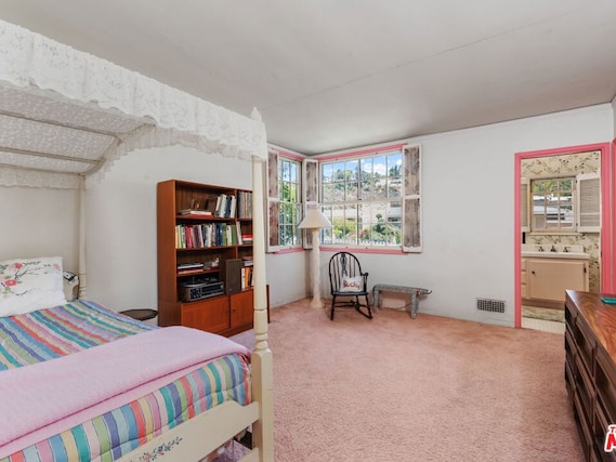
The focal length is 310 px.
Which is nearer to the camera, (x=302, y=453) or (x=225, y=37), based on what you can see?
(x=302, y=453)

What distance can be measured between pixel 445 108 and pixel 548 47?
1.12m

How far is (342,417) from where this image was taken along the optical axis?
193 centimetres

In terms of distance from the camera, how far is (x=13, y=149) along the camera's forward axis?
2129 millimetres

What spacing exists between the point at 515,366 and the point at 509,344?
55 cm

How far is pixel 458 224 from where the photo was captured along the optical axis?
3.99 meters

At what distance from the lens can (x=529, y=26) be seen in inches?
75.9

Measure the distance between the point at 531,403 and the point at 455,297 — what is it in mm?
2015

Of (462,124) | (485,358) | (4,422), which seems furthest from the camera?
(462,124)

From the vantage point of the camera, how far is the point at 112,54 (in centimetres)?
217

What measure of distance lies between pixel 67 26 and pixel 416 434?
311 centimetres

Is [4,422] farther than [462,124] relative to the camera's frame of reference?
No

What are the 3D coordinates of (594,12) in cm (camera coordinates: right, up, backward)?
(168, 128, -181)

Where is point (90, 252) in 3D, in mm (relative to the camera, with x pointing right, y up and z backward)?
(-1936, -193, -2808)

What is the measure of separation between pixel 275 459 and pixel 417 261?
3.26 meters

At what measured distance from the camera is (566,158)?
4588 millimetres

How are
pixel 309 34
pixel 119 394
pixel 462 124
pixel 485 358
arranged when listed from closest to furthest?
pixel 119 394 < pixel 309 34 < pixel 485 358 < pixel 462 124

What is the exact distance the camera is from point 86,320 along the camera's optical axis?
1.93 meters

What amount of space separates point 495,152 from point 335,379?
10.5ft

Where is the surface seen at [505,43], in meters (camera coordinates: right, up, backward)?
(1.34, 1.27, -2.11)

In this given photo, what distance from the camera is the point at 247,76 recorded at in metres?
2.50

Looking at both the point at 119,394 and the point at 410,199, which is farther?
the point at 410,199

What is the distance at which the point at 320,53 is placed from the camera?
7.19 feet
